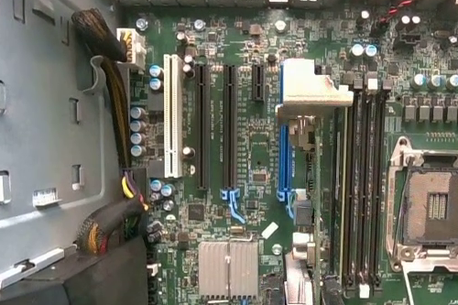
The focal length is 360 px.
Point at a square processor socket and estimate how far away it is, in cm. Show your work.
Position in the image: (441, 201)
Edges: (440, 168), (440, 245)
Size in pixels = 245 - 168 = 77 px
Real size: about 5.8 cm
Distance = focal length * real size / size in pixels = 360 * 5.8 / 77 = 27.1 cm
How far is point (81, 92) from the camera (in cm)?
21.4
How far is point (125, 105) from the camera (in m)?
0.25
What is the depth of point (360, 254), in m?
0.27
